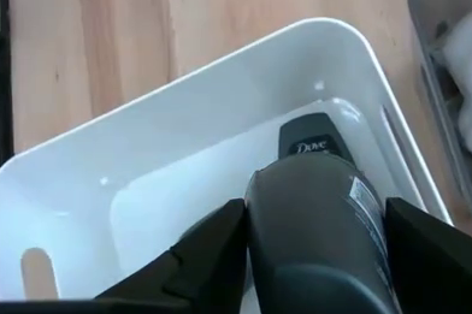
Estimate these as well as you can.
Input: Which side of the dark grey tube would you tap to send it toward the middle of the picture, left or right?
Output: right
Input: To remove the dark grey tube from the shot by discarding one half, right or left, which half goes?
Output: right
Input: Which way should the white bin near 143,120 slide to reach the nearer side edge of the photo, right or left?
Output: left
